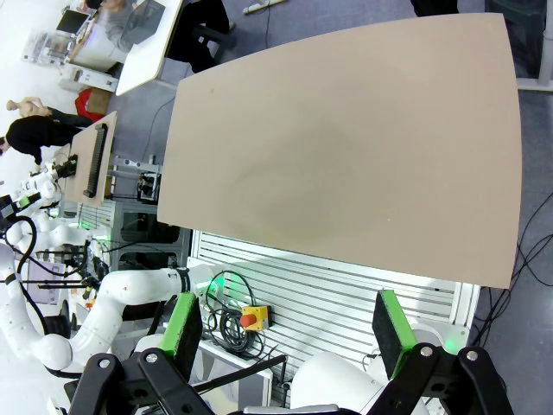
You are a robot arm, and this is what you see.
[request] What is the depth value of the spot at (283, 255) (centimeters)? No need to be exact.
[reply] 97 cm
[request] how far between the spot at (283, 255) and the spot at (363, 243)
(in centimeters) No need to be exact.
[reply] 36 cm
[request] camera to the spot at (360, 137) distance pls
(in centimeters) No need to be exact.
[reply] 69 cm
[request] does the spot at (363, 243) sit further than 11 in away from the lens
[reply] yep
